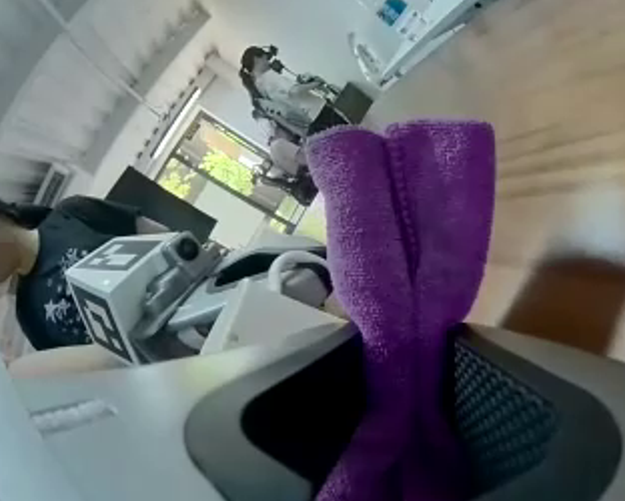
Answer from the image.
From the camera's point of view, is the point at 387,241 more than 20 cm away? no
What's the camera's distance to the point at 435,231 (centimeters)? Answer in a sentence. In camera coordinates, the point at 435,231 has a depth of 9.4 cm.
what is distance of the folded cloth seen at 405,277 to the camera
In centimeters, please. Answer in a sentence. Along the camera's viewing axis, the folded cloth seen at 405,277 is 9.7 cm out.
What is the depth value of the mug seen at 265,305 (centimeters)? Answer in a sentence. The mug seen at 265,305 appears at a camera distance of 13.8 cm.
What is the distance between the camera and the point at 515,147 (centimeters)? Answer in a sentence. The point at 515,147 sits 14.8 cm from the camera.
